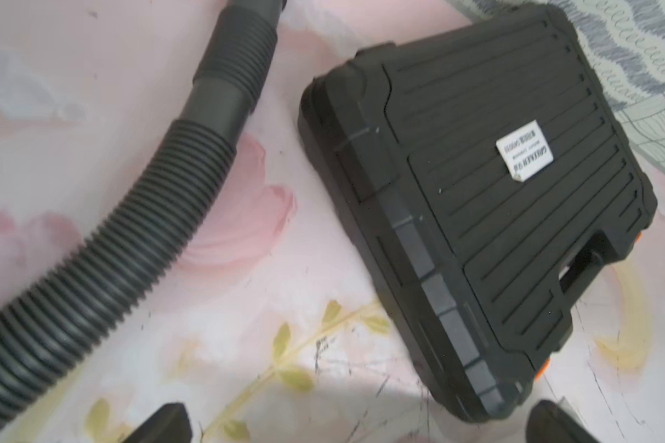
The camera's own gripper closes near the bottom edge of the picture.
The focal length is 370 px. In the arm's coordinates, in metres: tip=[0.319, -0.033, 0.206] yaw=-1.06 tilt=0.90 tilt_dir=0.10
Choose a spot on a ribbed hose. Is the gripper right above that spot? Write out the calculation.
Ribbed hose: pixel (185, 179)
Going straight down, the gripper lands at: (232, 377)
Gap right in the image ≈ -0.049 m
Gap up in the image ≈ 0.110 m
Image right, in the arm's axes = (cos(yaw), sin(yaw)) = (cos(-1.06), sin(-1.06)) = (0.489, -0.872)
Image up, in the arm's axes = (-sin(yaw), cos(yaw)) = (0.872, 0.489)
Move = gap right × image right + gap up × image up = -0.049 × (0.489, -0.872) + 0.110 × (0.872, 0.489) = (0.072, 0.097) m
New position = tip + move = (0.319, -0.033) + (0.072, 0.097) = (0.391, 0.064) m
Distance to move = √(0.072² + 0.097²) = 0.121 m
Lined up (within 0.02 m)? 0.121 ≥ 0.02, so no
